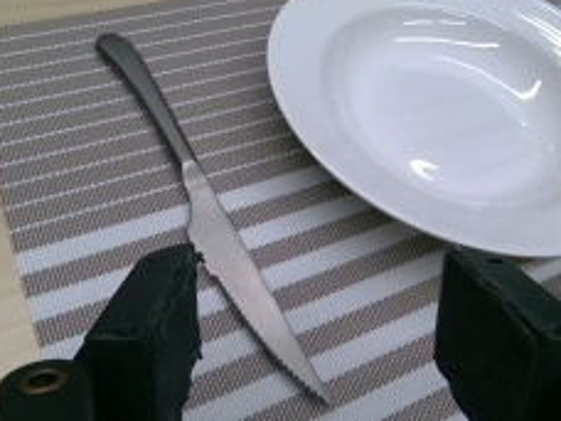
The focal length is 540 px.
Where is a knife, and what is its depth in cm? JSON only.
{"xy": [230, 267], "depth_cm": 23.4}
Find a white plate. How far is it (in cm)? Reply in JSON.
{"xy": [466, 107], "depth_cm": 30.6}
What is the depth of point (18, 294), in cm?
21.7
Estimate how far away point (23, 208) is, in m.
0.238
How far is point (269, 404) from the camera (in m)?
0.208
